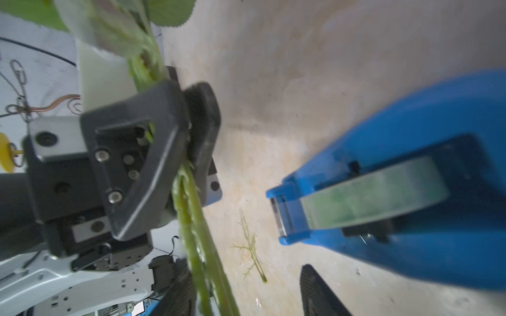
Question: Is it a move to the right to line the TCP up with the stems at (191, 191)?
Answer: No.

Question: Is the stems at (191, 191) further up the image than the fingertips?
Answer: Yes.

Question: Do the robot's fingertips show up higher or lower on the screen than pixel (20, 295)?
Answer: Higher.

